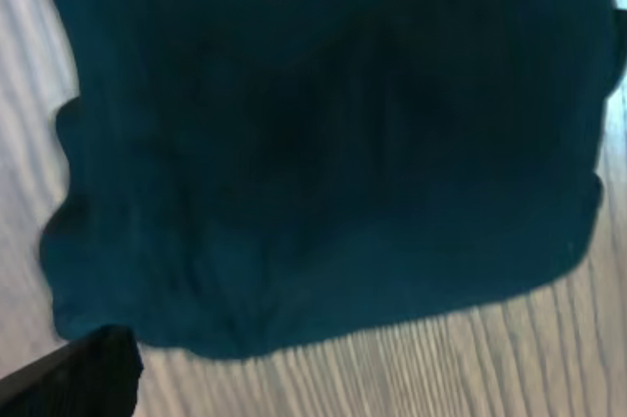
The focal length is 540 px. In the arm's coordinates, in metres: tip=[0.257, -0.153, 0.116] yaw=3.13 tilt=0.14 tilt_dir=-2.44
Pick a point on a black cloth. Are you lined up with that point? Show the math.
Black cloth: at (330, 126)
Going straight down, the gripper lands at: (359, 172)
Error right in the picture ≈ -0.009 m
Error up in the picture ≈ 0.015 m
Picture right, in the arm's axes = (cos(yaw), sin(yaw)) = (cos(3.13), sin(3.13)) = (-1.000, 0.012)
Picture up, in the arm's axes = (-sin(yaw), cos(yaw)) = (-0.012, -1.000)
Move = error right × picture right + error up × picture up = -0.009 × (-1.000, 0.012) + 0.015 × (-0.012, -1.000) = (0.009, -0.015) m
New position = tip + move = (0.257, -0.153) + (0.009, -0.015) = (0.266, -0.168) m
Distance to move = √(0.009² + (-0.015)²) = 0.017 m
Lined up (within 0.02 m)? 0.017 < 0.02, so yes
